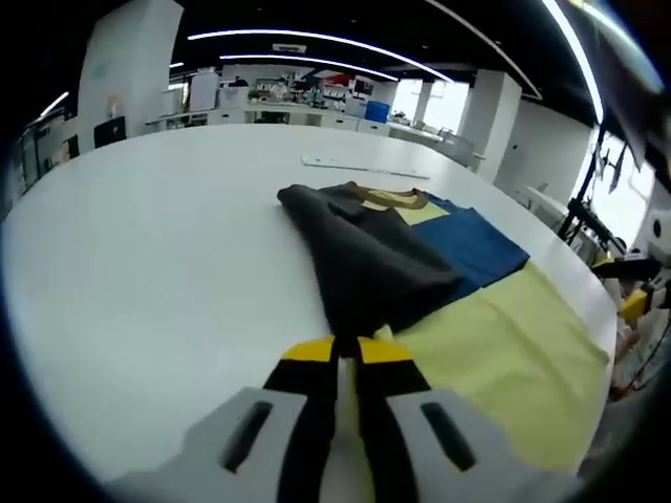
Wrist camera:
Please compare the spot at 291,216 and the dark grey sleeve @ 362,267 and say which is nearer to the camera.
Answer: dark grey sleeve @ 362,267
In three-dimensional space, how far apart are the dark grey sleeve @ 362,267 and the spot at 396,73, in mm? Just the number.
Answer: 7308
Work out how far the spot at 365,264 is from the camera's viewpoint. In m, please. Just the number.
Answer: 0.157
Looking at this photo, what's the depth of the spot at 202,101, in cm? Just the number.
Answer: 147.5
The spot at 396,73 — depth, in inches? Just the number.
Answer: 196.8
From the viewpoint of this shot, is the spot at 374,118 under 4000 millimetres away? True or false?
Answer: true
